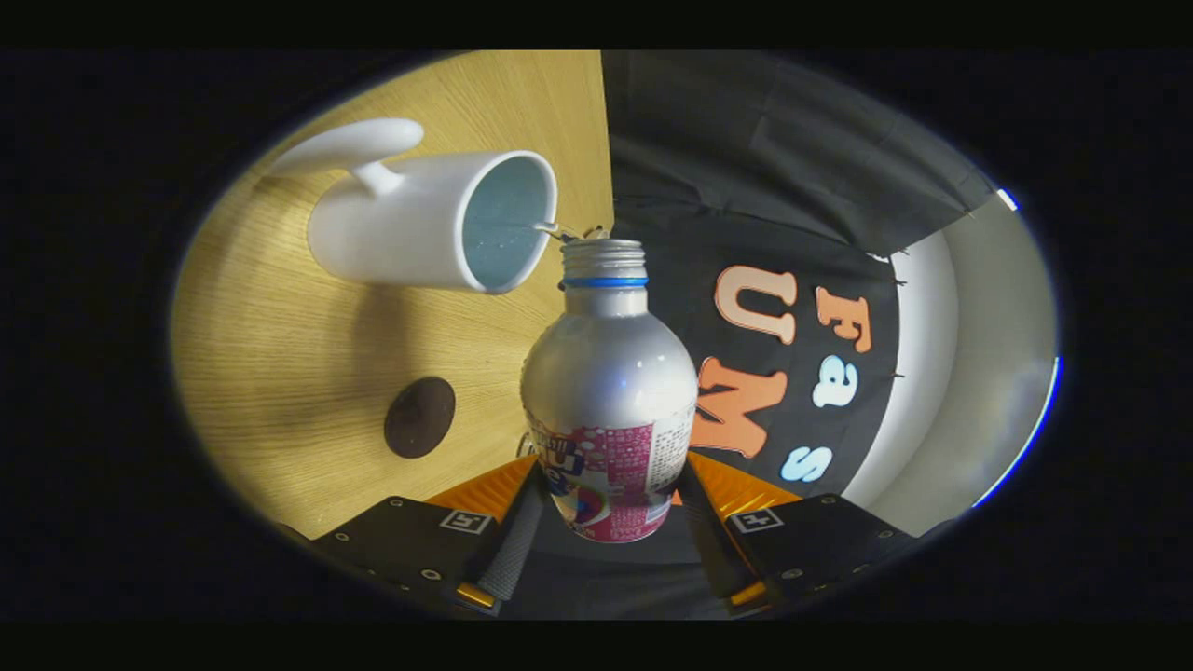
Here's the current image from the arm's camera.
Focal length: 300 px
| the white mug at x=418, y=224 depth (from camera) | 6.8 cm |
| depth reading for the silver bottle at x=608, y=373 | 8.8 cm |
| the silver bottle at x=608, y=373 width (real) | 6.1 cm |
